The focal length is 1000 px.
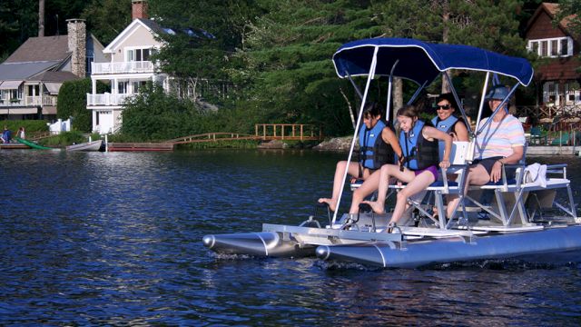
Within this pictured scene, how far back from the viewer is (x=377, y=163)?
15156mm

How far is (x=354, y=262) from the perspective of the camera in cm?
1369

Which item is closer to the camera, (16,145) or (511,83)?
(511,83)

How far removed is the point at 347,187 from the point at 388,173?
16.2 m

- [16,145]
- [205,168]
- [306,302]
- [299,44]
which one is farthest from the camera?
[16,145]

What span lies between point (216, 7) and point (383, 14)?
24832 millimetres

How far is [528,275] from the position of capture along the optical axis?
14375 millimetres

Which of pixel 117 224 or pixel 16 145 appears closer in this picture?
pixel 117 224

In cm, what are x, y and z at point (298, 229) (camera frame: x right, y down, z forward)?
(11, 97, 1473)

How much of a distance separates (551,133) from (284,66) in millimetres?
15970

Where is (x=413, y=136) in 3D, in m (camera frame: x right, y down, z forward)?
(1.82, -0.40, 14.73)

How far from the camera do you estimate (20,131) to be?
7231cm

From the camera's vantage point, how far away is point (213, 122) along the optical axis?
219ft

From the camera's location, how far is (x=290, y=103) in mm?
60375

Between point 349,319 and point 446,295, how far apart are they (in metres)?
1.80

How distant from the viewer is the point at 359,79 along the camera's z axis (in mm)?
55312

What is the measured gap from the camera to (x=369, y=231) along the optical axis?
15055 millimetres

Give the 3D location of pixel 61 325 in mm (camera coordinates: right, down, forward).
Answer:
(-2617, 1850, 11398)

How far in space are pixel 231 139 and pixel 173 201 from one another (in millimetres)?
35341

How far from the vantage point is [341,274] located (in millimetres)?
14227

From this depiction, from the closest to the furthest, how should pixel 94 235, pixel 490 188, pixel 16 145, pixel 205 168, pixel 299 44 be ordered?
1. pixel 490 188
2. pixel 94 235
3. pixel 205 168
4. pixel 299 44
5. pixel 16 145

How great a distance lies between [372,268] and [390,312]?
2.41 m

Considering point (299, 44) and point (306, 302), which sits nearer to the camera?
point (306, 302)
